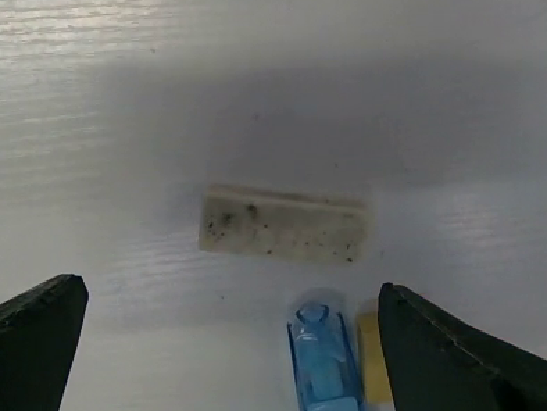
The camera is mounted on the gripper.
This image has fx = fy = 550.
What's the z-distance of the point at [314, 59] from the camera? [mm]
Around 167 mm.

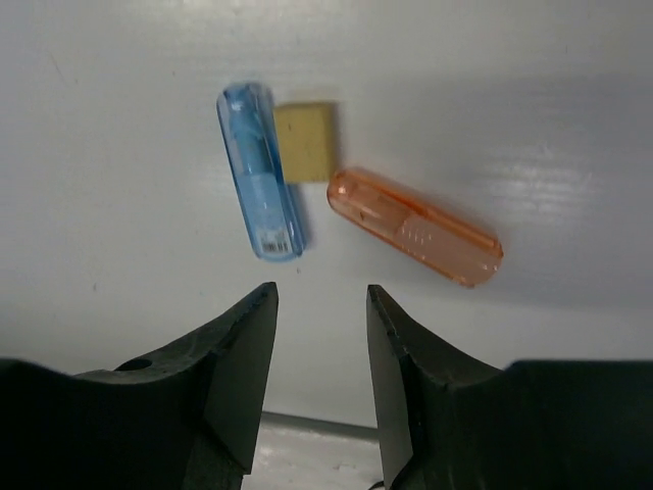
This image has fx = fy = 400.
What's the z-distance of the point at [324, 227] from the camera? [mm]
Around 202 mm.

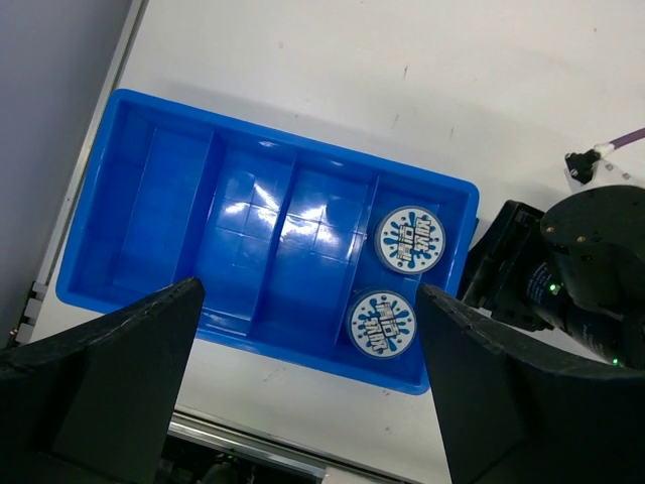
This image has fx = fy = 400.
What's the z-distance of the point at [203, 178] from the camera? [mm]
Around 385 mm.

